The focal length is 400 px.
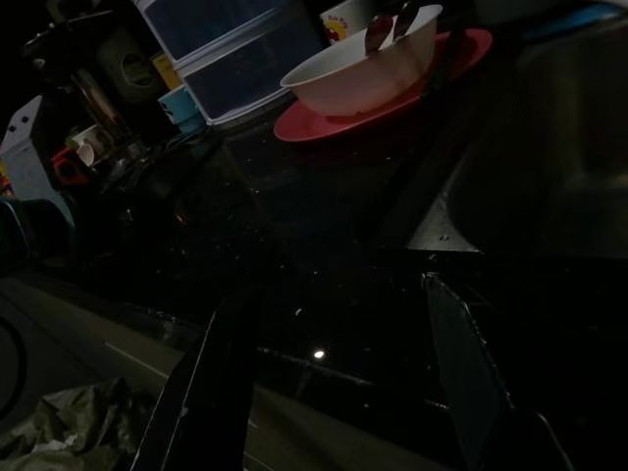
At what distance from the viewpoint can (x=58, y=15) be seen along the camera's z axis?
67.7 centimetres

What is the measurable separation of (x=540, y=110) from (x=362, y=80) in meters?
0.21

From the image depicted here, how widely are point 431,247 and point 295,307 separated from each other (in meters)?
0.09

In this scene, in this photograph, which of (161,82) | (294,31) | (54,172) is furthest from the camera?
(161,82)

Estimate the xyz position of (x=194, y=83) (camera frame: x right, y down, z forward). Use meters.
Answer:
(-0.181, -0.218, 0.609)

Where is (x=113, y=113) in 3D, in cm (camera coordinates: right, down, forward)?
(-39.2, -22.2, 78.0)

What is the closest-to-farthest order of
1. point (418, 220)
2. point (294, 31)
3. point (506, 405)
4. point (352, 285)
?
1. point (506, 405)
2. point (352, 285)
3. point (418, 220)
4. point (294, 31)

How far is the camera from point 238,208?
1.040 ft

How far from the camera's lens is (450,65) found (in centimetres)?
29.4

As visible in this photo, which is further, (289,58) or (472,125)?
(289,58)

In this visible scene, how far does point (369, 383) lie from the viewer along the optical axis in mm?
134

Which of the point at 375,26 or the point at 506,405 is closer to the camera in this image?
the point at 506,405

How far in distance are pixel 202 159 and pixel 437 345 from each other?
18.50 inches

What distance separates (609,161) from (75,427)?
1057 millimetres

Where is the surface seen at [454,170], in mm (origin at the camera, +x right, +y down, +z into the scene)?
(98, -39, 275)

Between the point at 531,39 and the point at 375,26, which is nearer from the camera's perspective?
the point at 375,26

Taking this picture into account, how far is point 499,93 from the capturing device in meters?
0.35

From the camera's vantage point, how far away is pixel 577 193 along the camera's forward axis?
1.402 ft

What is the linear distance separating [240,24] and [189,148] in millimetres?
198

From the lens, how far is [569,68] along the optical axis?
0.39 metres

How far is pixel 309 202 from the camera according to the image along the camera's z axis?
0.28 meters

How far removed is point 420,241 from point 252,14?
1.577 ft

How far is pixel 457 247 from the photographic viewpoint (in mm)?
219
